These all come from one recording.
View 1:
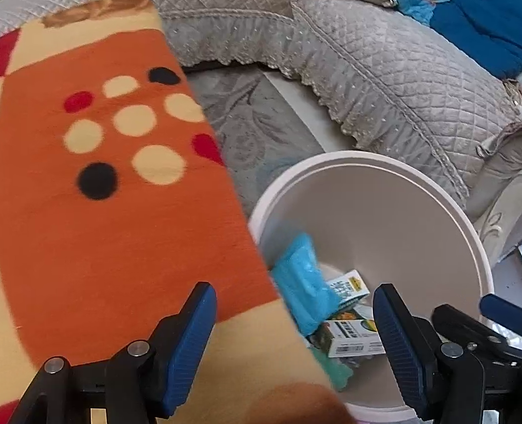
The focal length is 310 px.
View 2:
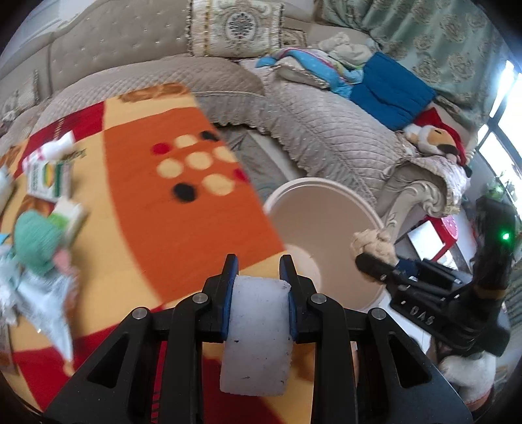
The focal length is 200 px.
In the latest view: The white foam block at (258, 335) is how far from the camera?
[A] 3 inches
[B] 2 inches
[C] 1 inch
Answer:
A
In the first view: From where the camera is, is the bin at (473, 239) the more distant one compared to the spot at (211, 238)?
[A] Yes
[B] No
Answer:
A
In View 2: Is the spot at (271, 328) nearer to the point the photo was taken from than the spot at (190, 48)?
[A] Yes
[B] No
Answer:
A
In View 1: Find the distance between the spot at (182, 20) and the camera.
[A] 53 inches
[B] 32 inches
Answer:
B
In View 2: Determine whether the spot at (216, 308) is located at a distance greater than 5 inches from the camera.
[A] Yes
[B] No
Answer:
B
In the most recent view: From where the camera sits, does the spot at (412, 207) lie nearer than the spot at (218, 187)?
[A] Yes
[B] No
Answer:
B
